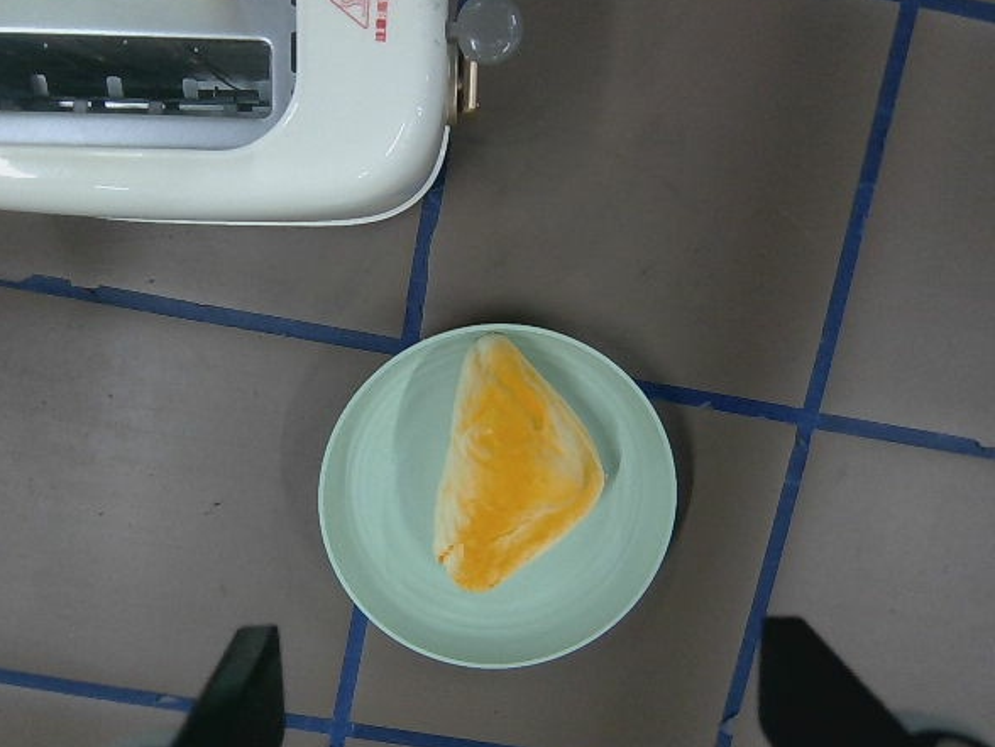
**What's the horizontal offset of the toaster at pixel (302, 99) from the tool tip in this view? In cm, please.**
6.5cm to the left.

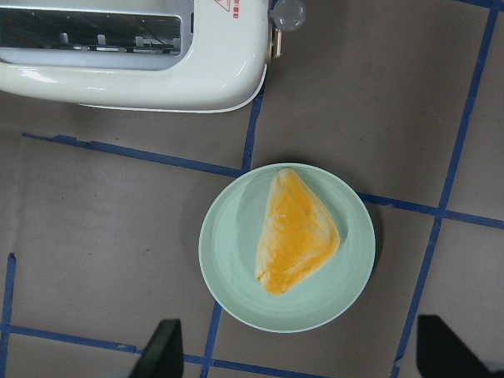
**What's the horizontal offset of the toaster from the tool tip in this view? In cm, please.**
10.8cm to the left.

